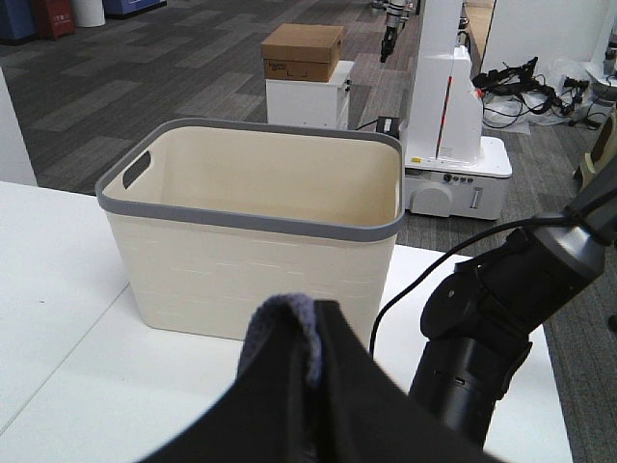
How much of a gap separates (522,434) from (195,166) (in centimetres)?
57.0

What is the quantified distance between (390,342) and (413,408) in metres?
0.58

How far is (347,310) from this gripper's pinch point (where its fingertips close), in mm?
452

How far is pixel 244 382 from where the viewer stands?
80mm

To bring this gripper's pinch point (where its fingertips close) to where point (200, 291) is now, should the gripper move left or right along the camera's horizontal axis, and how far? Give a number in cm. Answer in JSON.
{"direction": "left", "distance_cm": 13.1}

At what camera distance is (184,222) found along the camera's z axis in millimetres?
519

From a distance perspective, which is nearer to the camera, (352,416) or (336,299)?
(352,416)

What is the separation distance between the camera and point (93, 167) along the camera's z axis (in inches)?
106.49

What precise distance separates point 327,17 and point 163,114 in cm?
313.9

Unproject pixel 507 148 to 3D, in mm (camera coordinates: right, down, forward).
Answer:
(1252, -389, 2988)

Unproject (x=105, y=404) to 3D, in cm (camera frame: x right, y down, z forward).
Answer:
(-22.9, 22.1, 54.6)

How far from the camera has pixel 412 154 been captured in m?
2.27

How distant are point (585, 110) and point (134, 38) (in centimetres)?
431.0

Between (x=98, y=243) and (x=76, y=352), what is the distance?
23.3 cm

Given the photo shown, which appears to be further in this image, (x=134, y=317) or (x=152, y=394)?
(x=134, y=317)

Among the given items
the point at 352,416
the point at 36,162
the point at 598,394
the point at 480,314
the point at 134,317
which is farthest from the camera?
the point at 36,162

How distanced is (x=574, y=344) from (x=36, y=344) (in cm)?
163.3

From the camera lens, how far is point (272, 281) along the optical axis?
55.3 cm

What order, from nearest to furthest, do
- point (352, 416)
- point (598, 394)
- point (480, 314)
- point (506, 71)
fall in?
point (352, 416), point (480, 314), point (598, 394), point (506, 71)

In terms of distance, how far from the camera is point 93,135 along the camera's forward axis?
10.000ft

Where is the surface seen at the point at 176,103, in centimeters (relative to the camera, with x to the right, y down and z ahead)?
(-96.4, -79.2, 354.1)

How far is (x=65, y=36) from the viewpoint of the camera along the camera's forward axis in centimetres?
518.0

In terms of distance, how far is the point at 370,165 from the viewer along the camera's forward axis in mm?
707

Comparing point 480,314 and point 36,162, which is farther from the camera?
point 36,162

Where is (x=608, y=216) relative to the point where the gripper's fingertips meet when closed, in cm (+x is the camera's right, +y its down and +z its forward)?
(21.7, -2.7, 22.5)

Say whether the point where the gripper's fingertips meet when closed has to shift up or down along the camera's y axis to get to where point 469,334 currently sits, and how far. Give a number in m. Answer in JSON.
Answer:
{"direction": "down", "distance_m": 0.064}

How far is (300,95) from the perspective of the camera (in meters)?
2.25
